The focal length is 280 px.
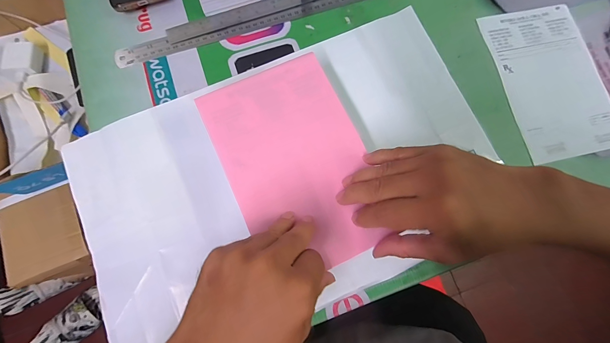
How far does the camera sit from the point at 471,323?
39.9 cm

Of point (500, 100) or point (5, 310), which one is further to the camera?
point (5, 310)

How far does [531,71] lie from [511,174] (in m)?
0.262

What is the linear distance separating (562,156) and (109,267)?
0.546 metres

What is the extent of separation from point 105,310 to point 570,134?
1.907 ft

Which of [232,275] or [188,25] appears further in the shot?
[188,25]

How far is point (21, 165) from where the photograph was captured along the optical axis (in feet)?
1.436

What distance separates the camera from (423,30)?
0.369 metres

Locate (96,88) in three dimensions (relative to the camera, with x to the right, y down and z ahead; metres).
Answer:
(-0.261, -0.104, 0.344)

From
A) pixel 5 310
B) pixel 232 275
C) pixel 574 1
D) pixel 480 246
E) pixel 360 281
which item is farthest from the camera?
pixel 5 310

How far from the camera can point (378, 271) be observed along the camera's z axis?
0.302 metres

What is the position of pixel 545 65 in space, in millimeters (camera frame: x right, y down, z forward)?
(321, -142, 367)

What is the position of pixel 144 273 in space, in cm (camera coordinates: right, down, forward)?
(-17.1, 10.8, 29.2)

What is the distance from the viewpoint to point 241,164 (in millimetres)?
266

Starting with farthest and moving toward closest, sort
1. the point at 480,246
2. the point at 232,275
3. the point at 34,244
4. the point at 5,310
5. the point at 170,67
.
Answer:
the point at 5,310
the point at 34,244
the point at 170,67
the point at 480,246
the point at 232,275

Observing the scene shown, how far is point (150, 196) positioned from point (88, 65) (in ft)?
0.654

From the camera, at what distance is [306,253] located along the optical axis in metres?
0.201

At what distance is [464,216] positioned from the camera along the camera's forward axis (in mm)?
177

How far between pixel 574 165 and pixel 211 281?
445mm

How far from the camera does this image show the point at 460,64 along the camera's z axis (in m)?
0.362

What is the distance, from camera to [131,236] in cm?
30.0

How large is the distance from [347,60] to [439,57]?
12.4 cm

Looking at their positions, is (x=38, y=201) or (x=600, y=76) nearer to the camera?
(x=600, y=76)
